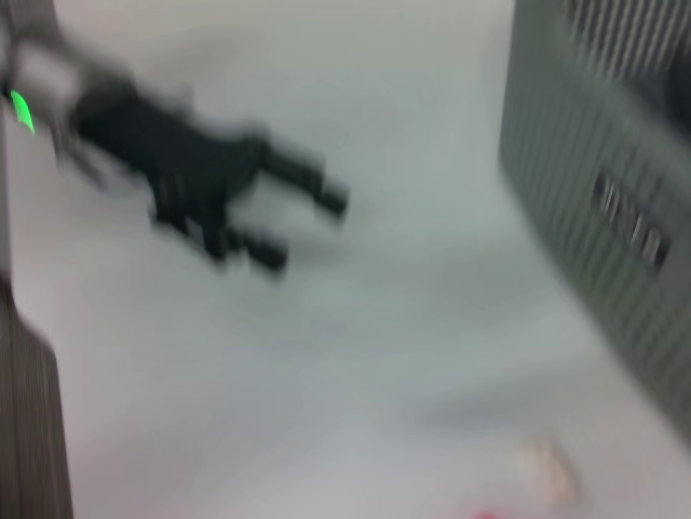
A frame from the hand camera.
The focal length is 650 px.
- depth difference (the spot at x=564, y=416 farther than the spot at x=607, y=119): 0.075 meters
- farther one between the spot at x=446, y=172 and the spot at x=625, y=478: the spot at x=446, y=172
- estimated 3D distance, the spot at x=135, y=429 to the spot at x=607, y=119: 0.305 meters
- closer: the spot at x=135, y=429 or the spot at x=404, y=68: the spot at x=135, y=429
- the spot at x=574, y=189 depth estimate: 0.361 meters
- spatial distance the spot at x=625, y=478 to the spot at x=564, y=416: 0.043 meters
- Euclidean the spot at x=574, y=189–the spot at x=404, y=68: 0.258 meters
